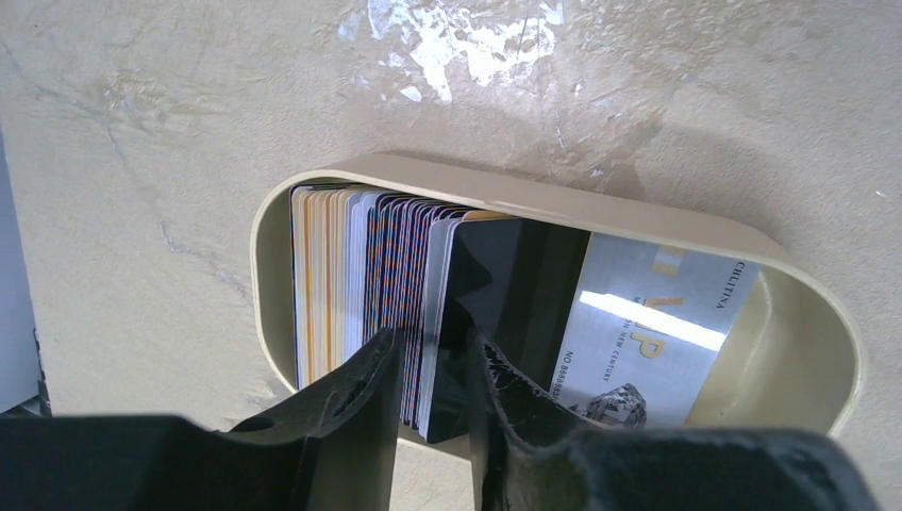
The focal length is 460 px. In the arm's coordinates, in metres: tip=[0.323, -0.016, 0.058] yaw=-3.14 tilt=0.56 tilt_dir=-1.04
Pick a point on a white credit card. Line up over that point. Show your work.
White credit card: at (662, 295)
Spot straight below the gripper: (434, 337)
Gap right in the image ~ 0.069 m
Gap up in the image ~ 0.015 m
Image right, in the arm's axes = (cos(yaw), sin(yaw)) = (cos(-3.14), sin(-3.14)) = (-1.000, -0.002)
Image up, in the arm's axes = (-sin(yaw), cos(yaw)) = (0.002, -1.000)
Move = gap right * image right + gap up * image up = 0.069 * (-1.000, -0.002) + 0.015 * (0.002, -1.000) = (-0.069, -0.015) m
New position = tip + move = (0.323, -0.016) + (-0.069, -0.015) = (0.254, -0.031) m
Length of the move = sqrt((-0.069)**2 + (-0.015)**2) = 0.071 m
Lined up before the move (within 0.02 m)? 0.071 >= 0.02, so no
